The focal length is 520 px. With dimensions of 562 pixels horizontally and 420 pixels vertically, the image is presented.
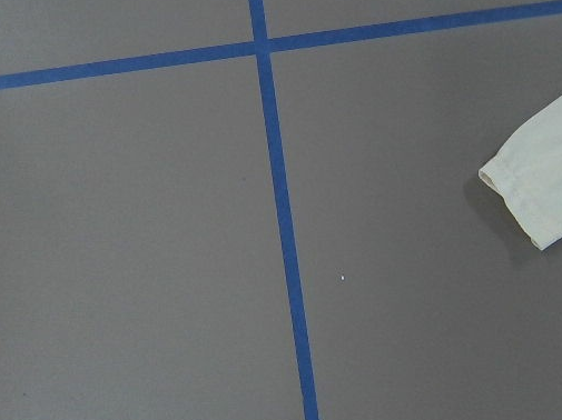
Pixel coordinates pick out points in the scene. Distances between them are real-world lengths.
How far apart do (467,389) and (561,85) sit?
0.750 feet

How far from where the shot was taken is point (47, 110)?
1.219ft

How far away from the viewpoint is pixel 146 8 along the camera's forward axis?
0.370m

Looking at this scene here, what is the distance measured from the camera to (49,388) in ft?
1.226

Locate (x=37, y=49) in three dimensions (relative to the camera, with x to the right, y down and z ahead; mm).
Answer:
(-175, -115, 371)

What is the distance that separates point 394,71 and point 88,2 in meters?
0.224

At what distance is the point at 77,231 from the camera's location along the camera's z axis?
0.372 meters

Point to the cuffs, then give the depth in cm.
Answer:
(520, 203), 35.6 cm

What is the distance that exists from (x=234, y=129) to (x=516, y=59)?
208 millimetres

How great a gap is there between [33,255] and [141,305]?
0.281ft

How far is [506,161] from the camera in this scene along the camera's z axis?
0.360 m

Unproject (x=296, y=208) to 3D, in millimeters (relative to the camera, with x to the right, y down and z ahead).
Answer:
(11, -1, 371)

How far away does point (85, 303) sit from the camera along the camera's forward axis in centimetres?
37.3

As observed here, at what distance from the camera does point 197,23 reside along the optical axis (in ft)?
1.214

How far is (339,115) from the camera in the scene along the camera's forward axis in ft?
1.214
